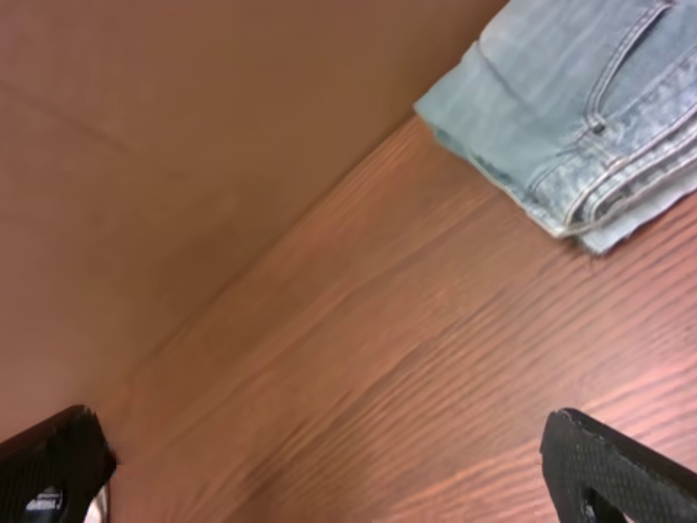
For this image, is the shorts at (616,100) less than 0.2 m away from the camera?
No.
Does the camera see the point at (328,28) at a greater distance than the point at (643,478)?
Yes.
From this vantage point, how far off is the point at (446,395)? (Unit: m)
0.443 m.
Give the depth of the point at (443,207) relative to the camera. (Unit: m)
0.514 m.
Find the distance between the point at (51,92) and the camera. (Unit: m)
0.396 m.
